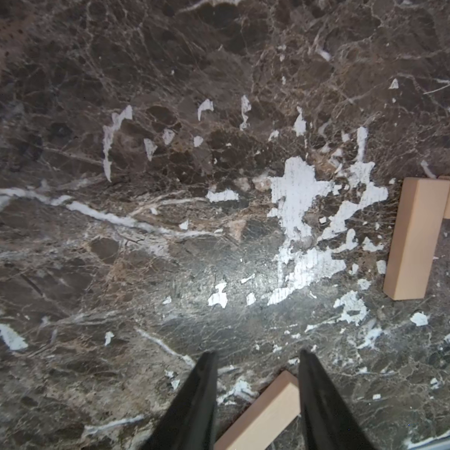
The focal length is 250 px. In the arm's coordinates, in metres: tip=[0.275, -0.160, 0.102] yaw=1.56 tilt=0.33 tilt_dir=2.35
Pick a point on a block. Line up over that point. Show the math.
Block: at (420, 210)
Going straight down, the gripper lands at: (230, 269)
Offset right in the image ≈ 0.138 m
Offset up in the image ≈ 0.037 m
Image right, in the arm's axes = (cos(yaw), sin(yaw)) = (cos(1.56), sin(1.56)) = (0.011, 1.000)
Image up, in the arm's axes = (-sin(yaw), cos(yaw)) = (-1.000, 0.011)
Move = offset right * image right + offset up * image up = 0.138 * (0.011, 1.000) + 0.037 * (-1.000, 0.011) = (-0.035, 0.138) m
Target = tip + move = (0.275, -0.160) + (-0.035, 0.138) = (0.240, -0.022) m
Length of the move = sqrt((-0.035)^2 + 0.138^2) = 0.142 m
Lined up before moving (within 0.02 m)? 0.142 >= 0.02, so no
